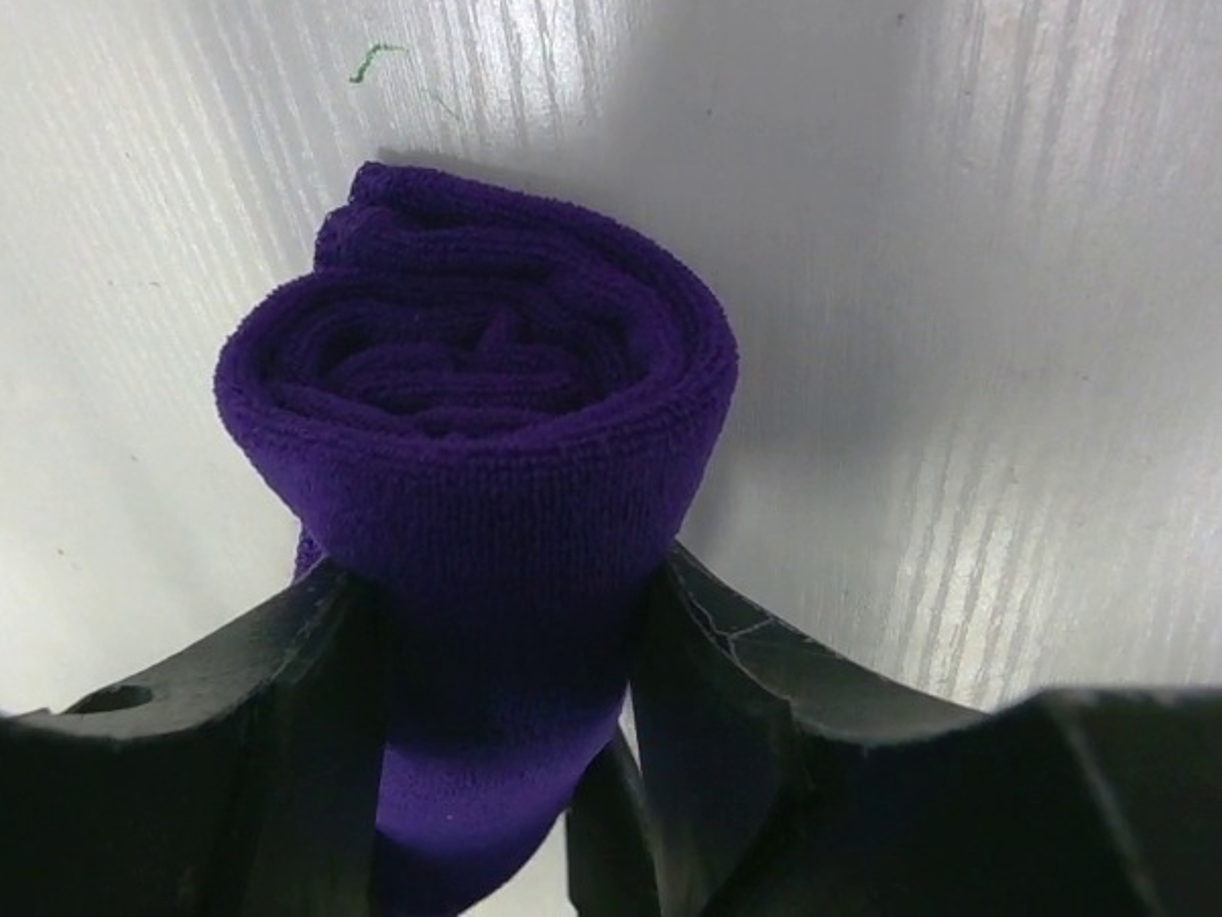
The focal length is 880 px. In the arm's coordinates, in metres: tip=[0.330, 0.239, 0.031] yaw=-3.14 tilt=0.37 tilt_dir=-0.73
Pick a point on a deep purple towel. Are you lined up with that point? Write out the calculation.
Deep purple towel: at (476, 379)
Where the gripper would land: (508, 531)
Offset right in the picture ≈ -0.004 m
Offset up in the picture ≈ 0.032 m
Picture right, in the arm's axes = (cos(yaw), sin(yaw)) = (cos(-3.14), sin(-3.14)) = (-1.000, -0.002)
Picture up, in the arm's axes = (-sin(yaw), cos(yaw)) = (0.002, -1.000)
Move = offset right × picture right + offset up × picture up = -0.004 × (-1.000, -0.002) + 0.032 × (0.002, -1.000) = (0.004, -0.032) m
Target = tip + move = (0.330, 0.239) + (0.004, -0.032) = (0.334, 0.207) m
Distance to move = √(0.004² + (-0.032)²) = 0.032 m
Lined up (within 0.02 m)? 0.032 ≥ 0.02, so no
